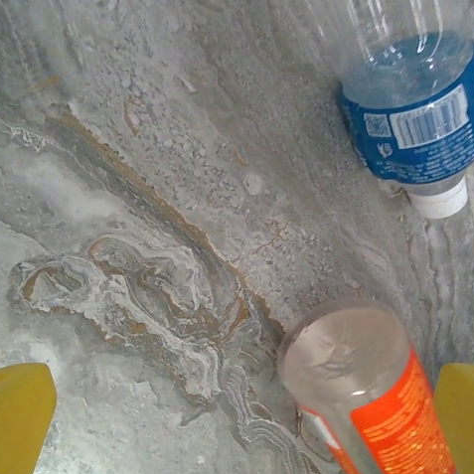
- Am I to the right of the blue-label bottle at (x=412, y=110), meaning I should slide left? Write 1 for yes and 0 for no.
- 0
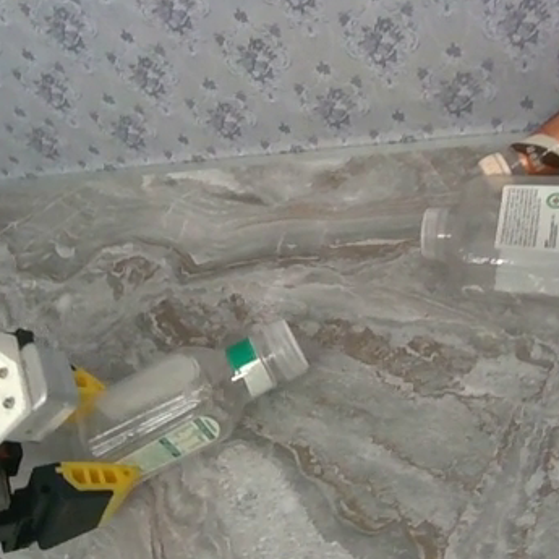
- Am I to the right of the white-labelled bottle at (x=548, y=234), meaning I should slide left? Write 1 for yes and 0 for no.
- 0
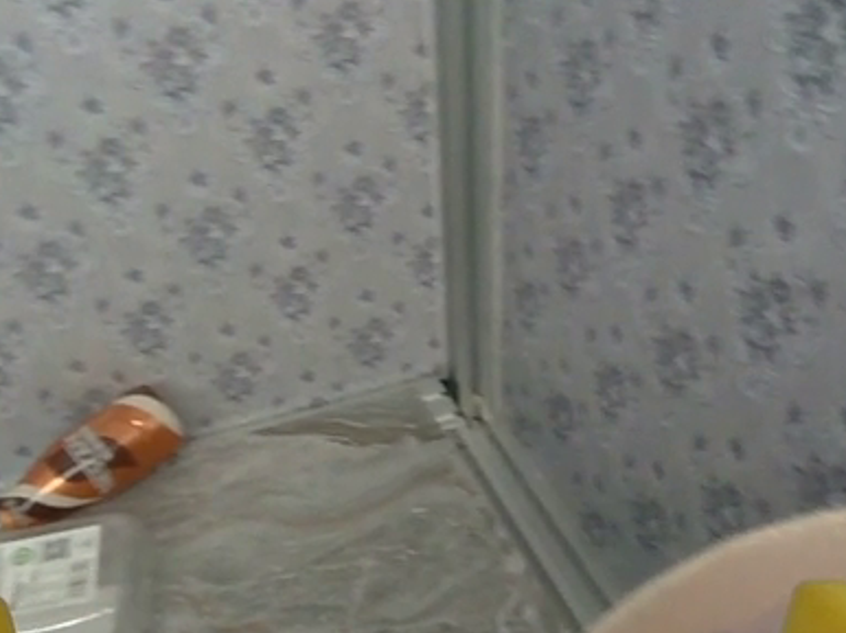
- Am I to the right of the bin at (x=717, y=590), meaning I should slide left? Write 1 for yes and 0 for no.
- 0
